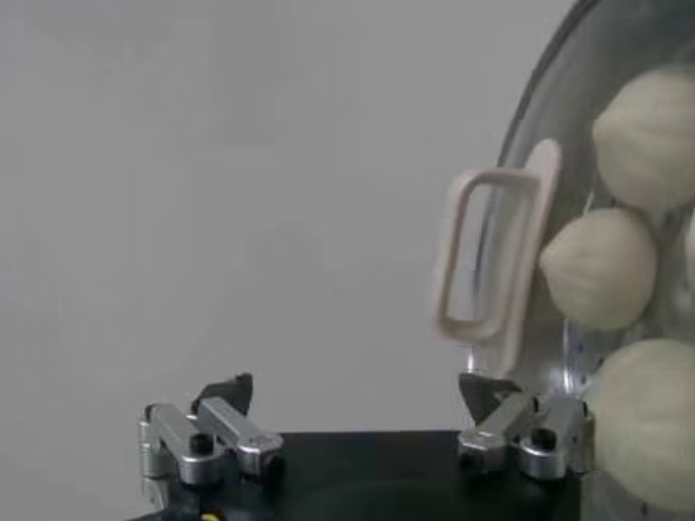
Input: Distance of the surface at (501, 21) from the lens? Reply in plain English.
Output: Estimated at 0.55 m.
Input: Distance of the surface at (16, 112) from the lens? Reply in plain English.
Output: Estimated at 0.53 m.
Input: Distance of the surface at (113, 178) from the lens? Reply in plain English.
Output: Estimated at 0.55 m.
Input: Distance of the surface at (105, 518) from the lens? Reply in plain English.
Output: Estimated at 0.57 m.
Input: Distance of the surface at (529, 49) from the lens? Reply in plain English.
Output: Estimated at 0.55 m.
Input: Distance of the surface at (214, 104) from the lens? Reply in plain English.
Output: Estimated at 0.55 m.
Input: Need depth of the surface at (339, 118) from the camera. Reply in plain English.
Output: 0.56 m from the camera.
